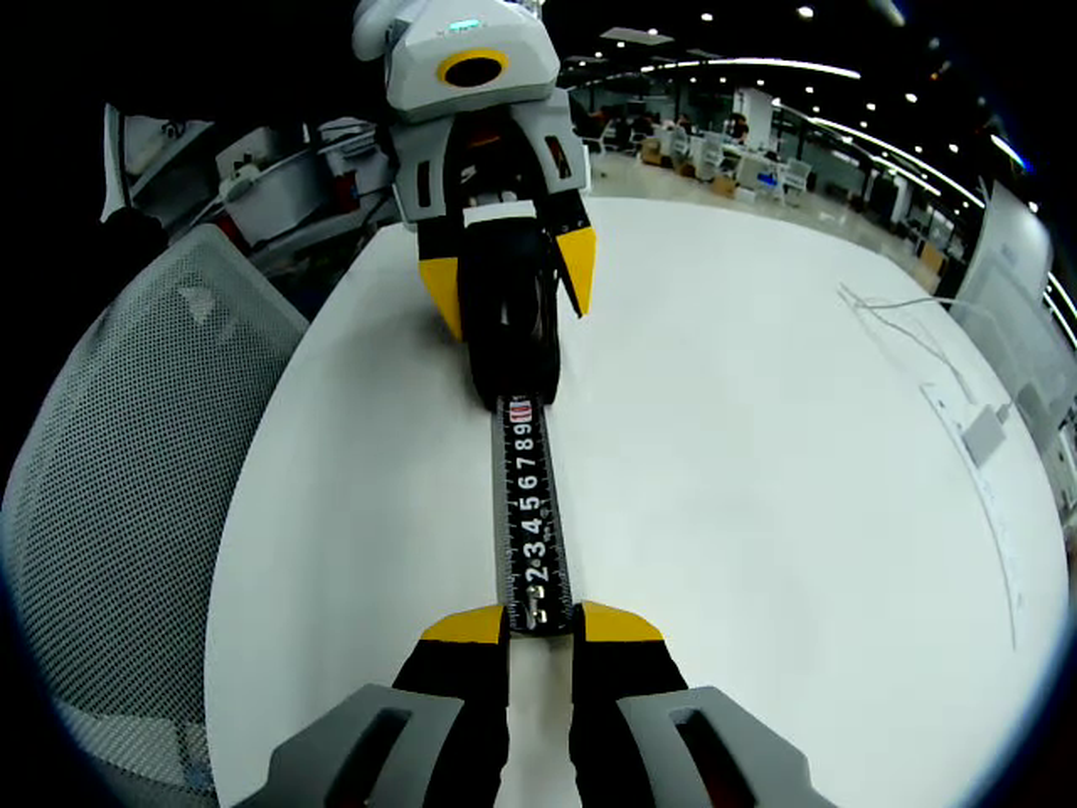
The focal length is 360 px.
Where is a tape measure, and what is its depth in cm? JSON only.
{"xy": [535, 593], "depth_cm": 11.7}
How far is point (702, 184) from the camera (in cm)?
303.3
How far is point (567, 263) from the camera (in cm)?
16.9
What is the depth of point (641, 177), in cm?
300.1
